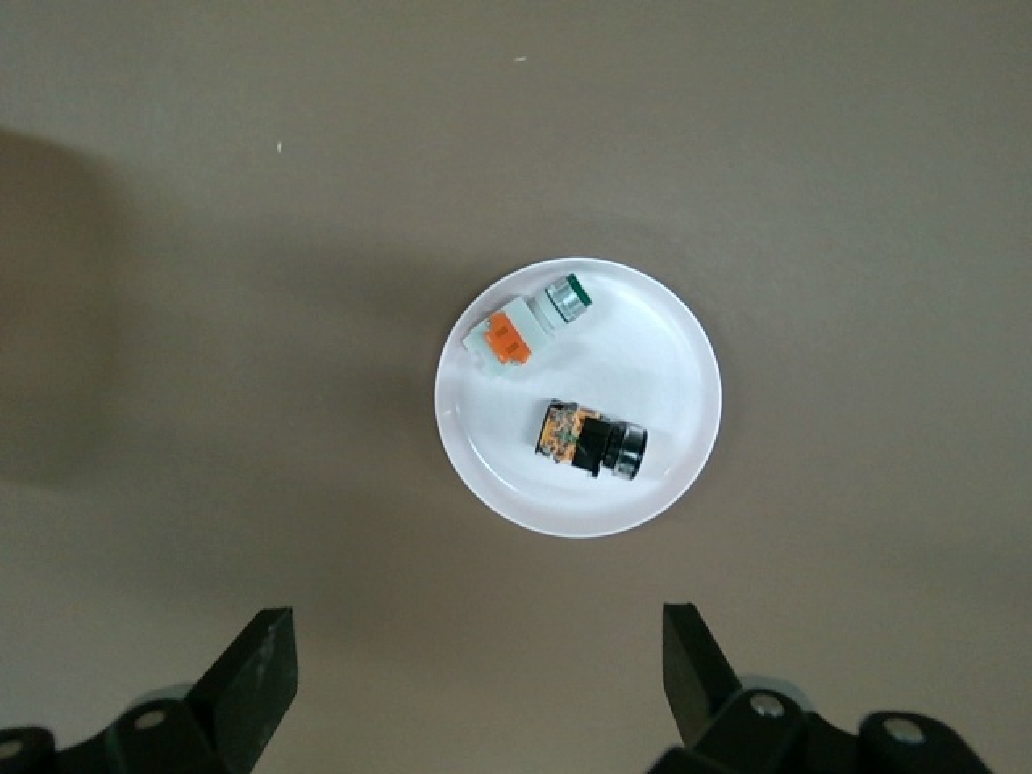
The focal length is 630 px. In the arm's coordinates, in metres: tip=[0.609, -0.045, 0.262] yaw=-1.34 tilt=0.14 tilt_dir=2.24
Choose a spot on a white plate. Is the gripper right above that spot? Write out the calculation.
White plate: pixel (636, 362)
Going straight down, the gripper lands at: (547, 417)
Error right in the image ≈ 0.055 m
Error up in the image ≈ 0.033 m
Image right, in the arm's axes = (cos(yaw), sin(yaw)) = (cos(-1.34), sin(-1.34)) = (0.229, -0.973)
Image up, in the arm's axes = (-sin(yaw), cos(yaw)) = (0.973, 0.229)
Move = error right * image right + error up * image up = 0.055 * (0.229, -0.973) + 0.033 * (0.973, 0.229) = (0.045, -0.046) m
Goal = tip + move = (0.609, -0.045) + (0.045, -0.046) = (0.654, -0.091) m
Distance to move = sqrt(0.045^2 + (-0.046)^2) = 0.064 m
Lined up (within 0.02 m)? 0.064 >= 0.02, so no
